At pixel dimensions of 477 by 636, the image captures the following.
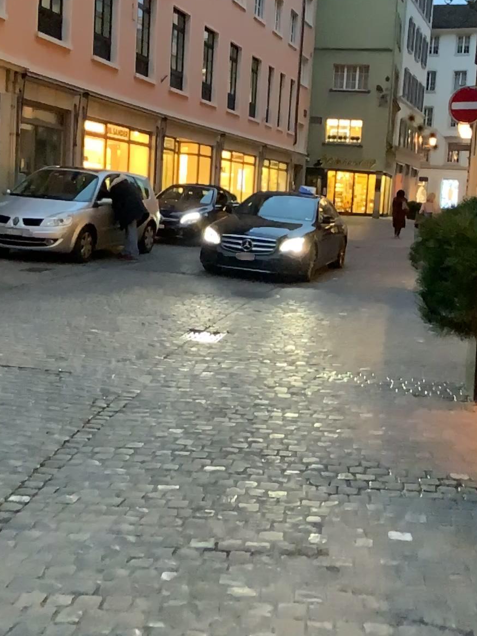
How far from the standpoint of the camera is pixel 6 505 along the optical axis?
3669 mm

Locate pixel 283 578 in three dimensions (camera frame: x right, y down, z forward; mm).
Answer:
(159, 907, 3062)

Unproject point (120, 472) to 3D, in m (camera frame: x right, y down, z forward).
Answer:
(-0.55, 0.73, 4.16)

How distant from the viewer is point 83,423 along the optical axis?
16.2 feet

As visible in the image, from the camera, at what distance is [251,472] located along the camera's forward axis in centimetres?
424

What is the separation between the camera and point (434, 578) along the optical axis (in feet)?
10.1

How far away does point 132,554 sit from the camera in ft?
10.6

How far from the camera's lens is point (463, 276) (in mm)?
3501

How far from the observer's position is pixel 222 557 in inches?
127

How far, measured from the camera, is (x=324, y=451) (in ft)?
15.1

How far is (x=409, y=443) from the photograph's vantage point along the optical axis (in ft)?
15.7
